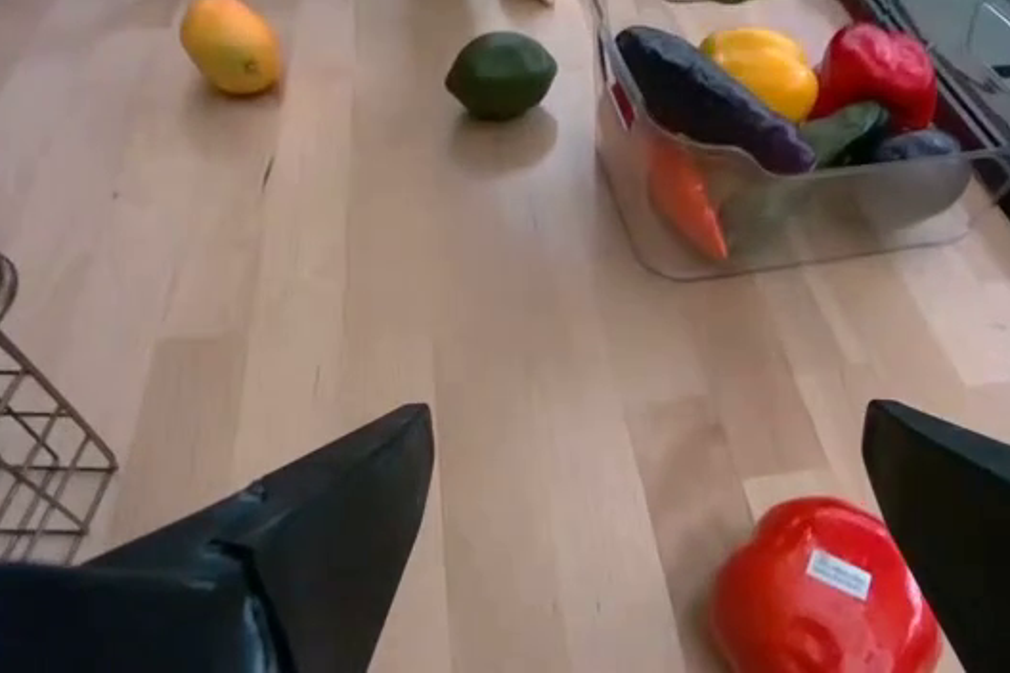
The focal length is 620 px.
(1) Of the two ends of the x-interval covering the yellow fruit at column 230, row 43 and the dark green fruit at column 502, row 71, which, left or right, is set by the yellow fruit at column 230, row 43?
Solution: left
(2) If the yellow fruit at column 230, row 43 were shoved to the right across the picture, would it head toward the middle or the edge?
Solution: the middle
